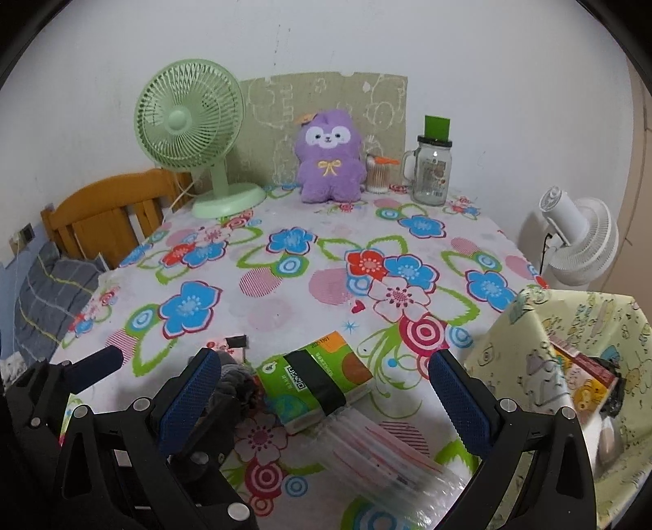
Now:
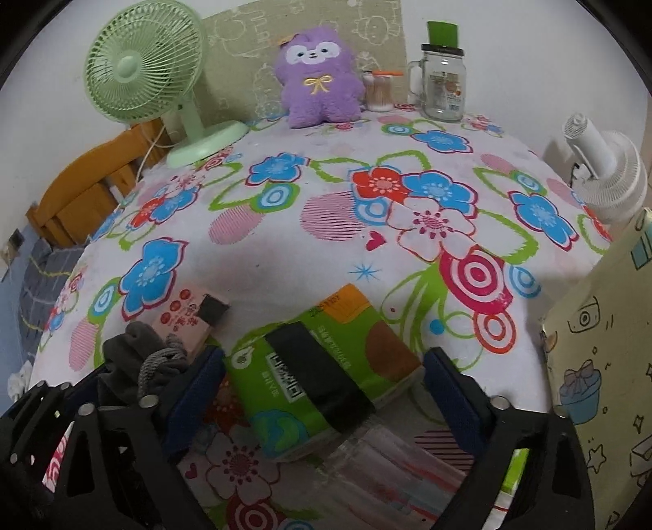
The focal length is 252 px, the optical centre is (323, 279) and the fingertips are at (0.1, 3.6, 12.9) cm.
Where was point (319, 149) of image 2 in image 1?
[324, 228]
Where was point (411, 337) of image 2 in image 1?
[375, 367]
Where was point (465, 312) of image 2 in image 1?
[412, 355]
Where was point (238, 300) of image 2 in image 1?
[264, 336]
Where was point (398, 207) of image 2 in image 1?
[377, 283]
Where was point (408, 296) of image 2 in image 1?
[375, 343]
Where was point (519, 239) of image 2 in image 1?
[464, 308]
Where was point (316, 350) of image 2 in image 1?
[314, 365]
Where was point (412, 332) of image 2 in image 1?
[376, 364]
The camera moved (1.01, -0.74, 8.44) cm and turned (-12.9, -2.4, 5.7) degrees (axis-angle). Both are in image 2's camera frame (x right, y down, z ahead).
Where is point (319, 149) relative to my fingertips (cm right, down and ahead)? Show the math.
In image 1: (324, 228)
Lens distortion: too large to triangulate
Depth by eye ≈ 28.0 cm
Right of the camera ≈ -0.6 cm
Down from the camera ≈ -16.0 cm
From the fingertips = (right, down, depth) - fingertips = (-0.6, -16.0, 28.0) - (0.1, 3.6, 12.9) = (-0.7, -19.6, 15.1) cm
Would closing now pinch that exact spot? no
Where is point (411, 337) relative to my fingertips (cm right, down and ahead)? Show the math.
In image 1: (375, 367)
Lens distortion: too large to triangulate
Depth by eye ≈ 12.2 cm
Right of the camera ≈ 4.5 cm
Down from the camera ≈ 3.0 cm
From the fingertips = (right, down, depth) - fingertips = (4.5, 3.0, 12.2) - (0.1, 3.6, 12.9) = (4.4, -0.6, -0.7) cm
Would closing now pinch that exact spot? maybe
